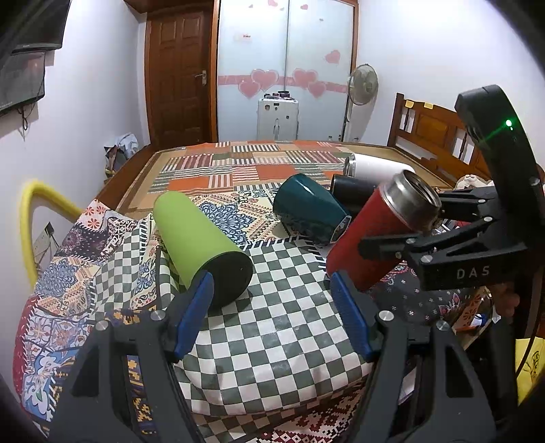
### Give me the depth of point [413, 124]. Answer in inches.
Close to 50 inches.

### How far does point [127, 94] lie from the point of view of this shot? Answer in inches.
Looks like 63 inches.

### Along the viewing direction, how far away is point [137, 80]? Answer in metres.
About 1.77 metres.

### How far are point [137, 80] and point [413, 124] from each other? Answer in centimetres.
I get 303 centimetres.

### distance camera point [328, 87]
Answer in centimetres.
I'd estimate 190 centimetres.

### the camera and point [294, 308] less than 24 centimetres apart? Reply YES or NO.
YES

